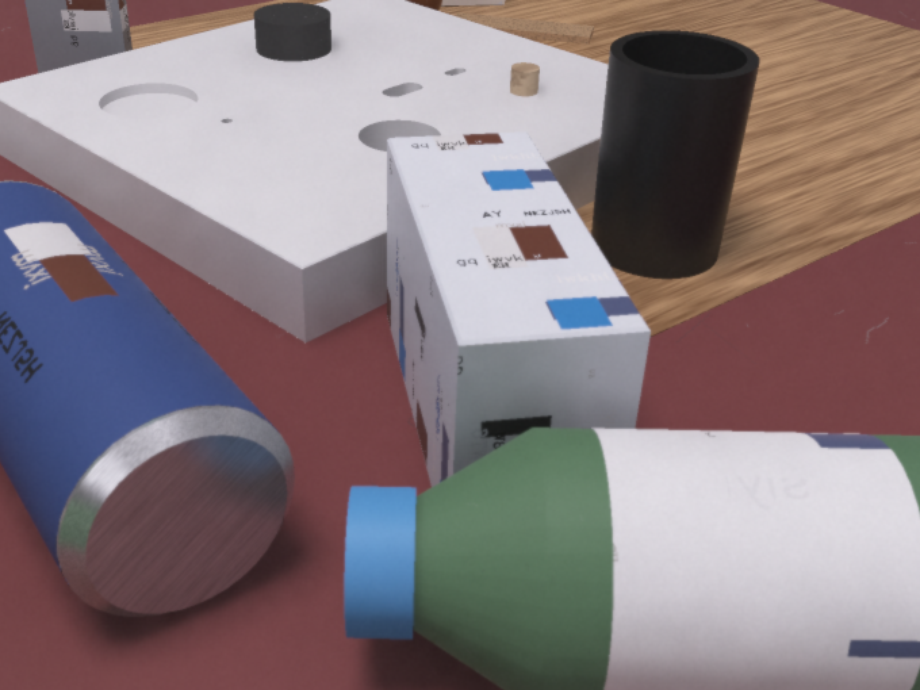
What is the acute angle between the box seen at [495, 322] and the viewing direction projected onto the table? 12°.
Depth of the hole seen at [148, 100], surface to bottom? 4 millimetres.
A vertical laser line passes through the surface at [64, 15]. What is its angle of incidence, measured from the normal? 90°.
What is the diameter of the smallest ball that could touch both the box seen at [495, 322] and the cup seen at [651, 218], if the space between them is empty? 45 millimetres.
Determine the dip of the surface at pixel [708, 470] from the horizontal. 6°.
